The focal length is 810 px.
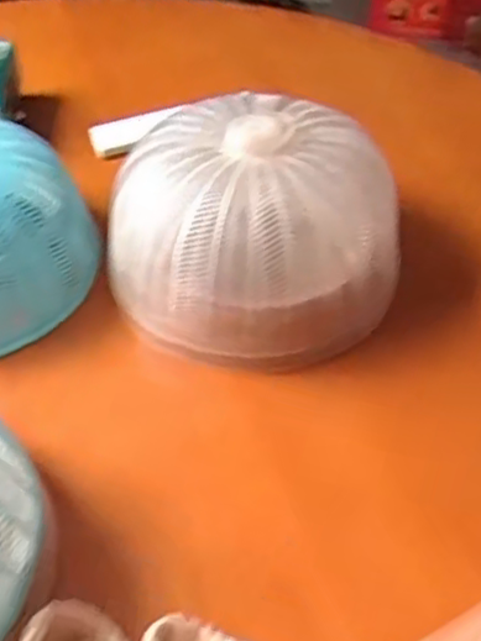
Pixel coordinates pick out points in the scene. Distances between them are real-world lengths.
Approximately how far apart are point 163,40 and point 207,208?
465mm

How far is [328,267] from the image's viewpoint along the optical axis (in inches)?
24.05

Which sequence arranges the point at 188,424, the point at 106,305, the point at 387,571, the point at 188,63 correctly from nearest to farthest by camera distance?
1. the point at 387,571
2. the point at 188,424
3. the point at 106,305
4. the point at 188,63

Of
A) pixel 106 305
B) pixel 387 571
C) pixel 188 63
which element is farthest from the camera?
pixel 188 63

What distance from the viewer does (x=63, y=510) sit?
56.9 cm

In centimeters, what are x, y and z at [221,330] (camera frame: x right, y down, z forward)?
(-1.4, 0.9, 62.0)

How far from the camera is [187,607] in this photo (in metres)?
0.525

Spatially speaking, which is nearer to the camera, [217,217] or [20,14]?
[217,217]

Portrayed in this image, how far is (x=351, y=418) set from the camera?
2.054ft

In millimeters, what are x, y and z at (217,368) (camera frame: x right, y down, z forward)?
(-19, 39, 639)

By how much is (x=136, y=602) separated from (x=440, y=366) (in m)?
0.324

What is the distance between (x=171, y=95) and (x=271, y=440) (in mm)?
556

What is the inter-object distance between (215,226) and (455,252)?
0.917 ft

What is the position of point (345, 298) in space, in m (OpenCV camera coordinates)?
(0.079, -0.015, 0.623)

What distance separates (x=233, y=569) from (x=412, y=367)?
0.243m

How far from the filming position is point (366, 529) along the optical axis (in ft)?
1.874

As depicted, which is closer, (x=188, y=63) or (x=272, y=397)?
(x=272, y=397)

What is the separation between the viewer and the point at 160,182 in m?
0.647

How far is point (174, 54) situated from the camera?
97.3 cm

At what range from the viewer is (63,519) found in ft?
1.848

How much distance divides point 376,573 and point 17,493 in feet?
0.819

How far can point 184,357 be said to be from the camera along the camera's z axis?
0.641 meters
